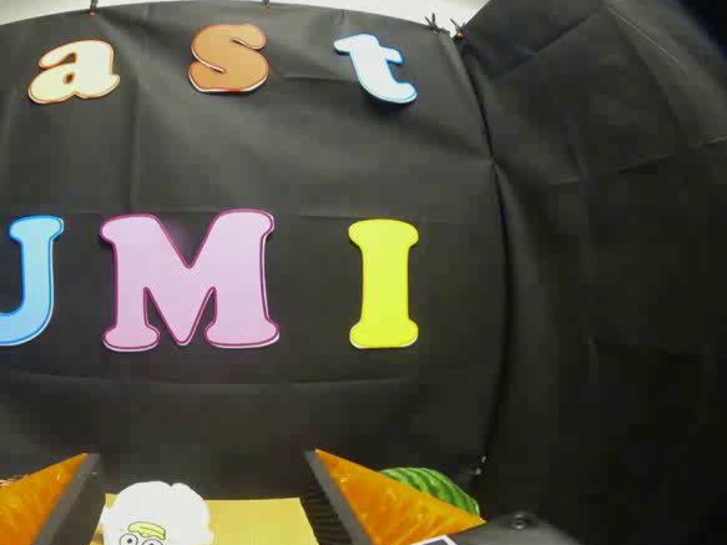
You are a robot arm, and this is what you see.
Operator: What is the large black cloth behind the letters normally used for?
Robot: It is normally used as a backdrop to cover what is behind it.
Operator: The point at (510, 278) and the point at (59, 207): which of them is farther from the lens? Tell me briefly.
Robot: Probably the point at (510, 278).
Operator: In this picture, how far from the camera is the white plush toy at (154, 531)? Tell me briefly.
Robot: Somewhere near 35.5 centimetres.
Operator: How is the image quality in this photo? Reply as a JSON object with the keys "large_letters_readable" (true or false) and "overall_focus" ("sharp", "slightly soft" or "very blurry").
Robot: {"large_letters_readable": true, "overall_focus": "slightly soft"}
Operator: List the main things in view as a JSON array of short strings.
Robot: ["black cloth backdrop", "colourful cut-out letters", "two gripper fingers with orange inner faces", "white toy with a cartoon face", "green striped rounded object", "yellowish-tan surface"]
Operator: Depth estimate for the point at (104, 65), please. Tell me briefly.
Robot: Somewhere near 71.8 centimetres.
